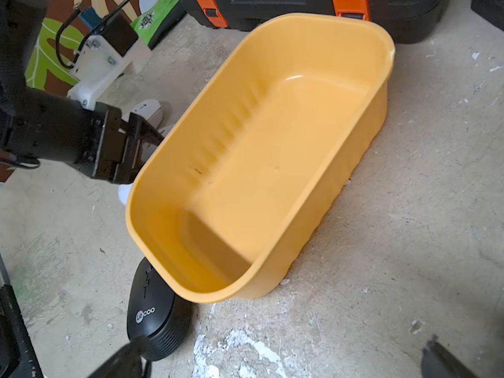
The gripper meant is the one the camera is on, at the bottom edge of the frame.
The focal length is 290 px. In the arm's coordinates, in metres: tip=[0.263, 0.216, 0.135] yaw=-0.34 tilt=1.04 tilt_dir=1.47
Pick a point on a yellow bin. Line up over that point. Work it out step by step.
Yellow bin: at (239, 184)
Spot straight below the gripper: (349, 368)
Offset right in the image ≈ -0.096 m
Offset up in the image ≈ 0.158 m
Image right, in the arm's axes = (cos(yaw), sin(yaw)) = (cos(-0.34), sin(-0.34)) = (0.943, -0.333)
Image up, in the arm's axes = (-sin(yaw), cos(yaw)) = (0.333, 0.943)
Move = offset right × image right + offset up × image up = -0.096 × (0.943, -0.333) + 0.158 × (0.333, 0.943) = (-0.038, 0.181) m
New position = tip + move = (0.263, 0.216) + (-0.038, 0.181) = (0.225, 0.397) m
Distance to move = √((-0.038)² + 0.181²) = 0.185 m
Lined up before moving (within 0.02 m)? 0.185 ≥ 0.02, so no
